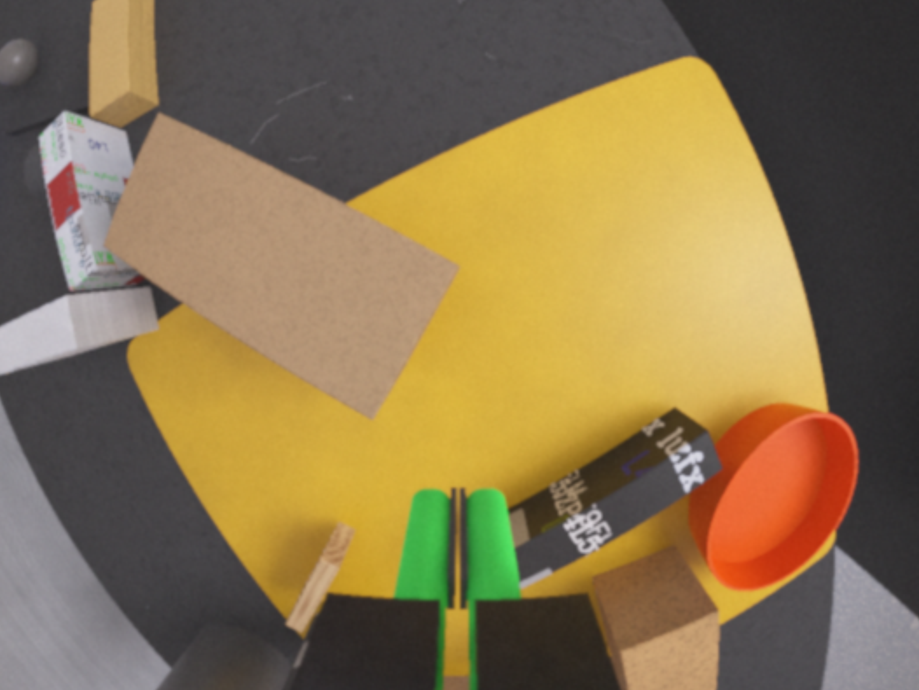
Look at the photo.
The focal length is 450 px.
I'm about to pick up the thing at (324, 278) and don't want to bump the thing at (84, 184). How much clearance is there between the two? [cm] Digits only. 3.0
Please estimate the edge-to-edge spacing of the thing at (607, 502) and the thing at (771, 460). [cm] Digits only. 1.3
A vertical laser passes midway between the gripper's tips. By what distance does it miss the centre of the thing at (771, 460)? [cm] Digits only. 20.1
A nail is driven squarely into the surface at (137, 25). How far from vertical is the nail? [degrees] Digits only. 89
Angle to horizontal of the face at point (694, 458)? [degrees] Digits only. 0
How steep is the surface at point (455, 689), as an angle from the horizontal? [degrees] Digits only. 90
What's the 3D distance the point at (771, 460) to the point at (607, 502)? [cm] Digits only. 12.4
